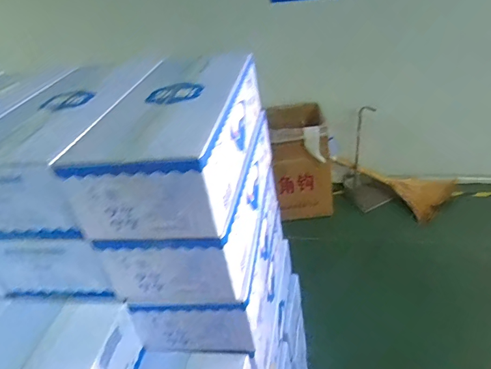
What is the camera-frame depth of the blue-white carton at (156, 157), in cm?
63.6
